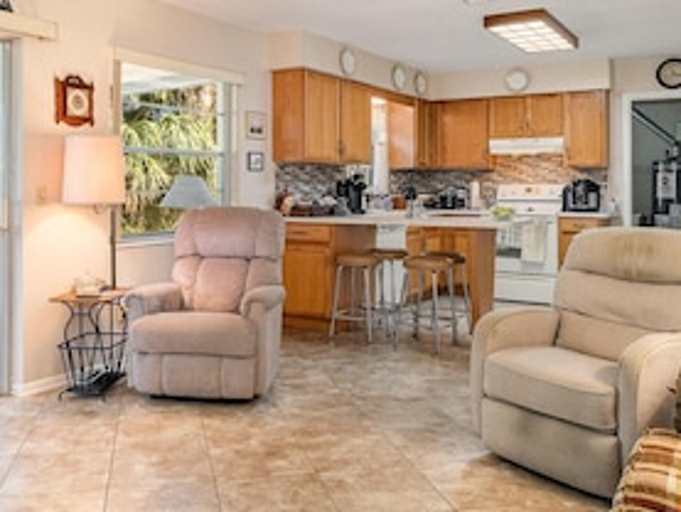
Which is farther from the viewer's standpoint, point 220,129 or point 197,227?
point 220,129

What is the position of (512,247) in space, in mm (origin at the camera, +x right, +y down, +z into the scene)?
(1661, -121, 7336)

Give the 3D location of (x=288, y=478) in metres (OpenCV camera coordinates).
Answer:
(-0.22, 0.88, 3.03)

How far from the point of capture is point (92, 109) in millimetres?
4284

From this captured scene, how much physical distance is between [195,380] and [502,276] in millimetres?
4229

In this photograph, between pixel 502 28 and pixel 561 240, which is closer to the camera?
pixel 502 28

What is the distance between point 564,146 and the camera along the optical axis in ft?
24.9

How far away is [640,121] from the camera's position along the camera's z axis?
7.67 metres

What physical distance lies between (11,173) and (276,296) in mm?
1670

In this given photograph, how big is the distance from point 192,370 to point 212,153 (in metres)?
2.15

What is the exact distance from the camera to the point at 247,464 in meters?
3.16

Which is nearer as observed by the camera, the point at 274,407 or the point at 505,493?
the point at 505,493

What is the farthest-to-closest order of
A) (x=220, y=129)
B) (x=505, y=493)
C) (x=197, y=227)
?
1. (x=220, y=129)
2. (x=197, y=227)
3. (x=505, y=493)

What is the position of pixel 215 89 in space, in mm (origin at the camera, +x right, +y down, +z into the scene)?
(-1001, -1319, 5517)

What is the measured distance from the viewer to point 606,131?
742 cm

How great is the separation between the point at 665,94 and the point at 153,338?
225 inches

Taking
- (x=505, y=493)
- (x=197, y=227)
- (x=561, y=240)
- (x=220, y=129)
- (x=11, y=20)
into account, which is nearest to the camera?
(x=505, y=493)

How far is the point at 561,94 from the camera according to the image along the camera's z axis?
24.8 ft

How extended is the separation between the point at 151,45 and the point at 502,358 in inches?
122

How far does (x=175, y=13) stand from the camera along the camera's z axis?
4.88 metres

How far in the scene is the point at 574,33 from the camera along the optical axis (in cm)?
601

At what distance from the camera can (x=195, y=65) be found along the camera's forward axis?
5.08 m

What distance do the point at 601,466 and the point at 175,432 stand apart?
1.88 metres
